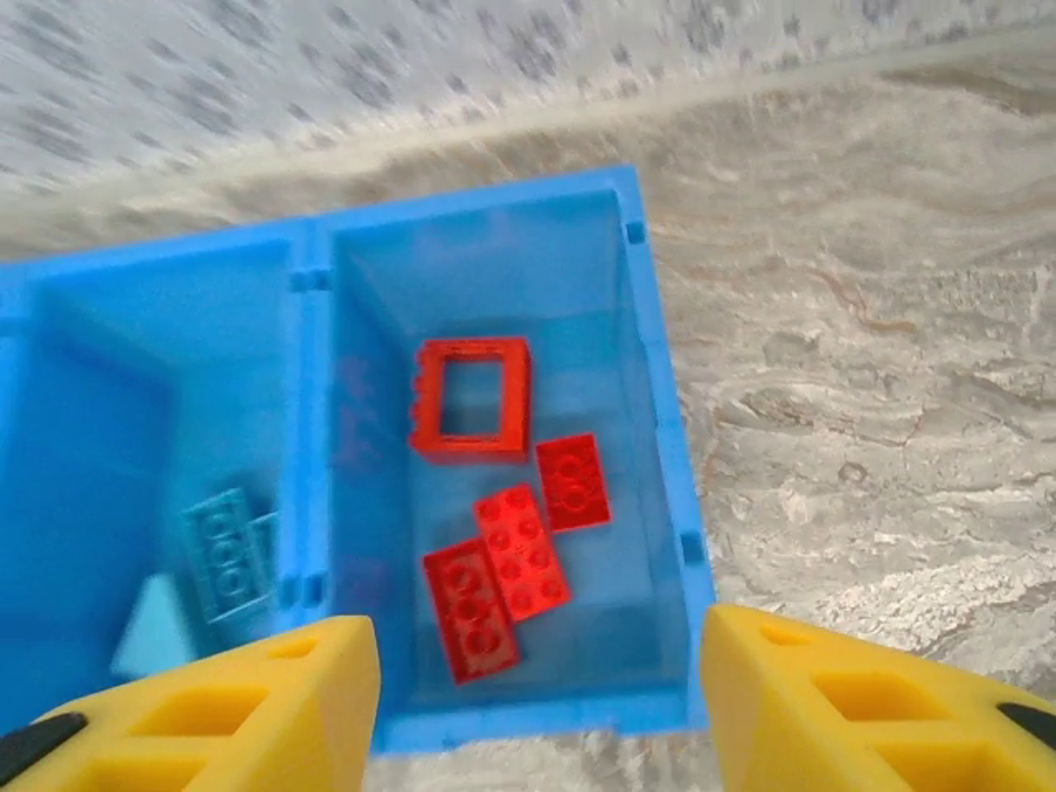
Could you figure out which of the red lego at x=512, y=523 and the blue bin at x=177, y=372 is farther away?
blue bin

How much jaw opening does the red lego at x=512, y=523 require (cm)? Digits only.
3.1

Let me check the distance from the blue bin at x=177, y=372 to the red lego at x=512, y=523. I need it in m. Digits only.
0.235

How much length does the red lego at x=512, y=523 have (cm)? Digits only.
6.3

